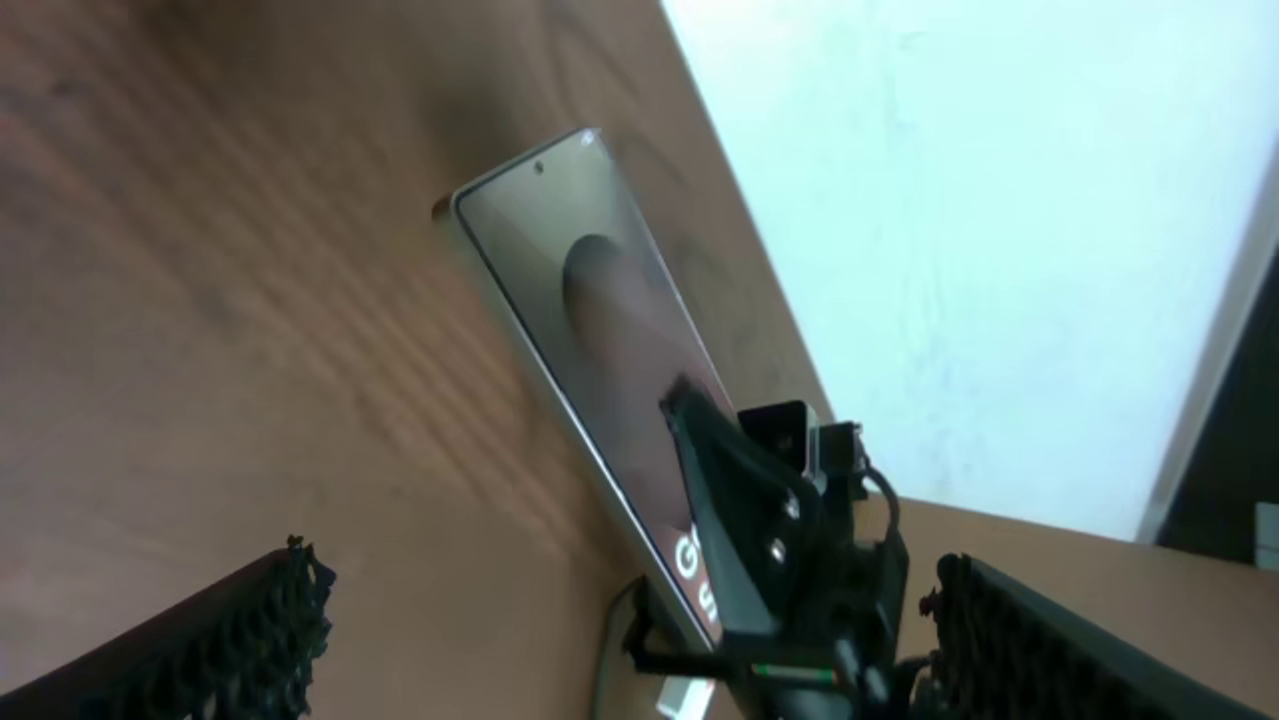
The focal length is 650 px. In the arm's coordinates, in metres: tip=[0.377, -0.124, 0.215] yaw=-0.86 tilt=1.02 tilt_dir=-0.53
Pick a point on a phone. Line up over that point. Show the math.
Phone: pixel (544, 219)
Spot straight below the gripper: (79, 391)
Gap right in the picture ≈ 0.073 m
Gap up in the picture ≈ 0.057 m
Picture right, in the arm's axes = (cos(yaw), sin(yaw)) = (cos(-0.86), sin(-0.86)) = (0.652, -0.758)
Picture up, in the arm's axes = (-sin(yaw), cos(yaw)) = (0.758, 0.652)
Move = gap right * picture right + gap up * picture up = 0.073 * (0.652, -0.758) + 0.057 * (0.758, 0.652) = (0.091, -0.018) m
Target = tip + move = (0.377, -0.124) + (0.091, -0.018) = (0.468, -0.142) m
Distance to move = sqrt(0.091^2 + (-0.018)^2) = 0.093 m
Lined up before moving (within 0.02 m)? 0.093 >= 0.02, so no
